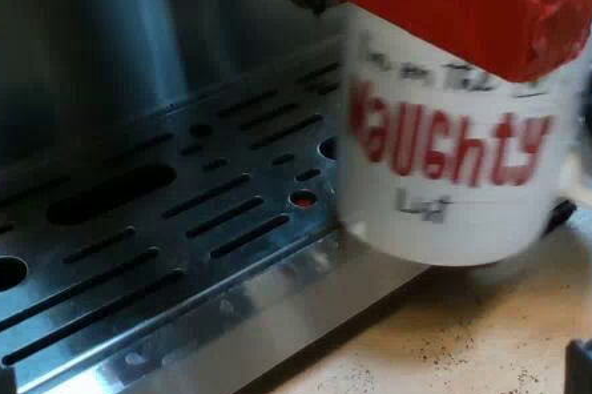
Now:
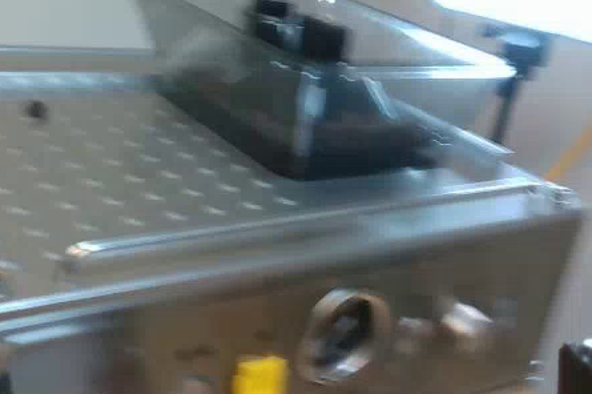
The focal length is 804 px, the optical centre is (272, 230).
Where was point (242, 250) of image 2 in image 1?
out of view
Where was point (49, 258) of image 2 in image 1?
out of view
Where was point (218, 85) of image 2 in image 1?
out of view
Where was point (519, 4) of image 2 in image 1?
out of view
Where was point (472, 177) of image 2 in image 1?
out of view
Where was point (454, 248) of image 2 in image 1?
out of view
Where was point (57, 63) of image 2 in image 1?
out of view
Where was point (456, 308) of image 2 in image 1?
out of view
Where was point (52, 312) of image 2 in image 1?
out of view
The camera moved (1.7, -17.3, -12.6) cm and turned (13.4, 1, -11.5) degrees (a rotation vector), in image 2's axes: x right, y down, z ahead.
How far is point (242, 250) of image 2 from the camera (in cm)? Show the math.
Match in image 1: out of view, so can't triangulate
Depth ≈ 28.7 cm
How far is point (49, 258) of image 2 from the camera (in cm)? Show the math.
Match in image 1: out of view, so can't triangulate
Depth ≈ 25.9 cm
